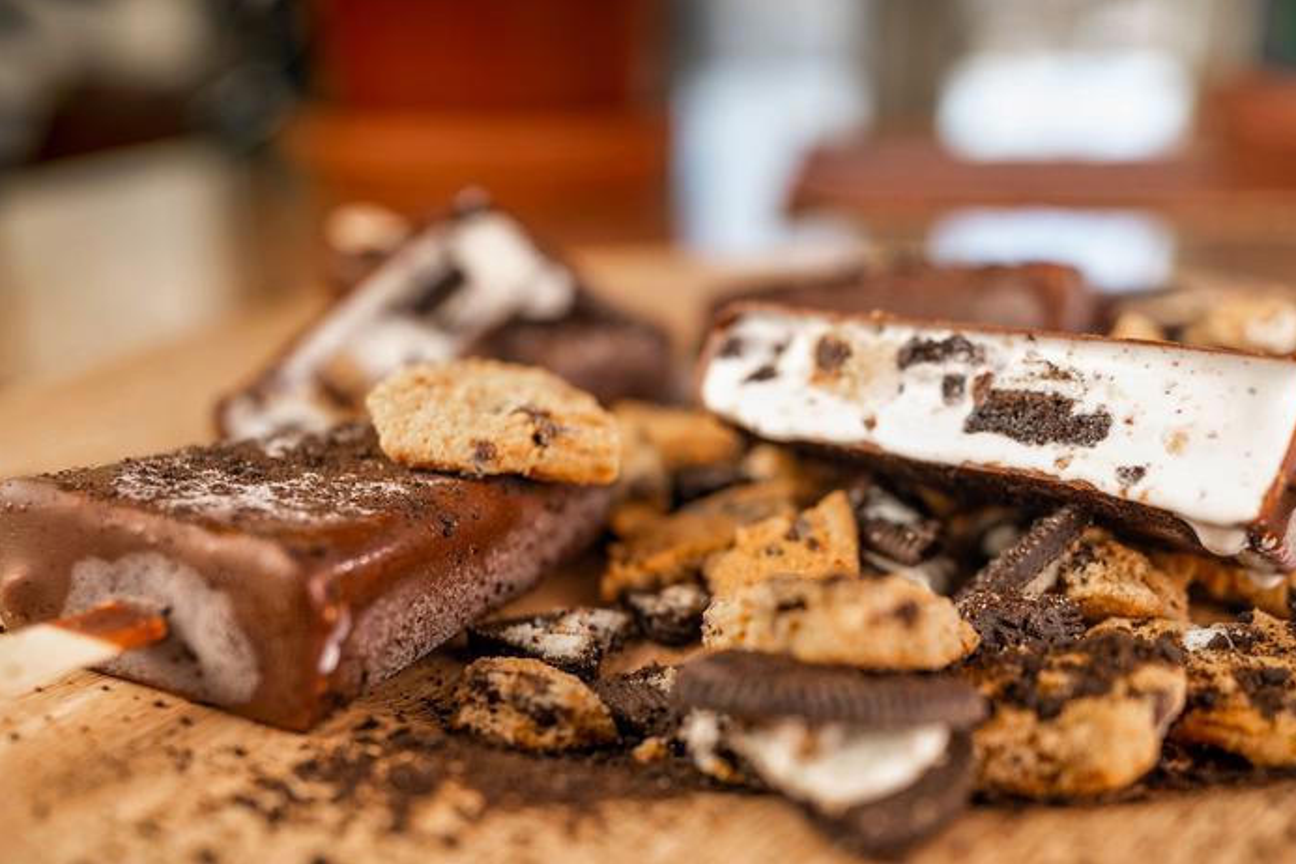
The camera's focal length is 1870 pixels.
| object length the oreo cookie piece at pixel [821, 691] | 1.6 inches |
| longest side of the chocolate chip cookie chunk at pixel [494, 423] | 1.6 inches |
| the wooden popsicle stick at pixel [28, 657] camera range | 9.8 inches |
